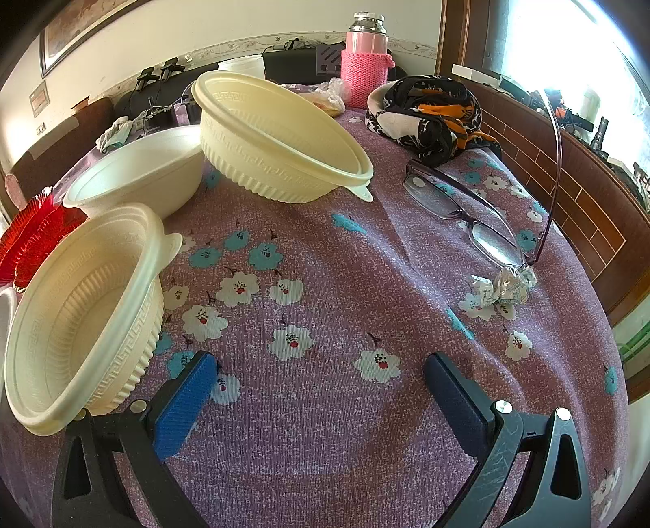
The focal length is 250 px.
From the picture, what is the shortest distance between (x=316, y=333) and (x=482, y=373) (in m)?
0.091

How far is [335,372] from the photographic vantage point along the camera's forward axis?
0.365 ft

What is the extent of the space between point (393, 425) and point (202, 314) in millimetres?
114

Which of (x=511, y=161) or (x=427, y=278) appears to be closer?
(x=427, y=278)

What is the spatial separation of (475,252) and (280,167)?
0.471ft

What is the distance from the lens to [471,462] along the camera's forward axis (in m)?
0.078

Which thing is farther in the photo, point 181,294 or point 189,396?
point 181,294

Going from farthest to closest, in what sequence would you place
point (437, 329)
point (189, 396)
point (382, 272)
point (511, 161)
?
1. point (511, 161)
2. point (382, 272)
3. point (437, 329)
4. point (189, 396)

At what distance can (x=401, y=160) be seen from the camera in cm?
22.7

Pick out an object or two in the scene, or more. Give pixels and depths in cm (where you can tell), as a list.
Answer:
- cream ribbed bowl (77, 321)
- scarf (427, 110): 23.1 cm
- crumpled wrapper (500, 288): 12.5 cm
- white bowl (138, 175)

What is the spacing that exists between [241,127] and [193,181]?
9.3 centimetres

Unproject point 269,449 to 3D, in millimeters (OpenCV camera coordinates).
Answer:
(-22, 73, 88)

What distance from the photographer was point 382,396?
0.104m

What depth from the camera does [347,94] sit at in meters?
0.300

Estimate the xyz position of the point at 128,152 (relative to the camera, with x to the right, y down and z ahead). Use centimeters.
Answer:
(-20.5, -13.6, 18.0)

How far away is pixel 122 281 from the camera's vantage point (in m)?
0.129

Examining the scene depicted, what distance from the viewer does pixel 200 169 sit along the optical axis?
0.165 m

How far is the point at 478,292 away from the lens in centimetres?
12.9
